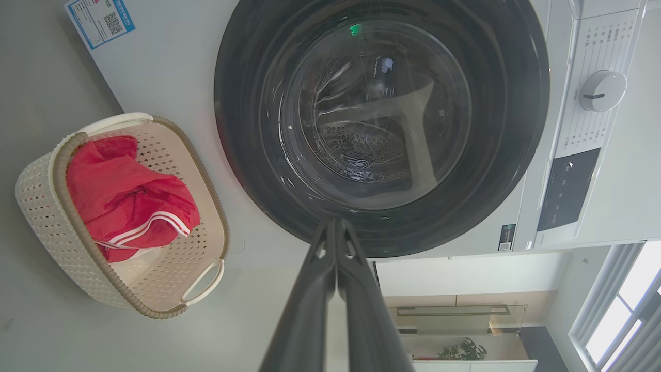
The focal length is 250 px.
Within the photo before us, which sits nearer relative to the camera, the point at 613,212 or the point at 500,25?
the point at 500,25

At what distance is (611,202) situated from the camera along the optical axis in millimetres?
354

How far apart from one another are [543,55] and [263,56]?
0.924 feet

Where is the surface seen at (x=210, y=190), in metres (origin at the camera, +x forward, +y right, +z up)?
(0.361, -0.169, -0.014)

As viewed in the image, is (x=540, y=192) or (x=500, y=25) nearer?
(x=500, y=25)

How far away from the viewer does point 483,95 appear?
0.284 m

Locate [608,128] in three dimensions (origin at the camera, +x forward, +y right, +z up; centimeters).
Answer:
(28.6, 33.0, 6.3)

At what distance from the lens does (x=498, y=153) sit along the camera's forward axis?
29.7 cm

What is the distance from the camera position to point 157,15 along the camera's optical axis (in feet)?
0.841

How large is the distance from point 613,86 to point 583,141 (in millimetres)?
71

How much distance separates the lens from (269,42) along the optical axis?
0.883 ft

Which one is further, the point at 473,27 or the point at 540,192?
the point at 540,192

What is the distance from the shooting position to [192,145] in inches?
13.14

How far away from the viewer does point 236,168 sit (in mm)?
345

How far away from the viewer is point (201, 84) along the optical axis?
295mm

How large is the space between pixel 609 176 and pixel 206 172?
0.553 m

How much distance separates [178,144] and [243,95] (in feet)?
0.351
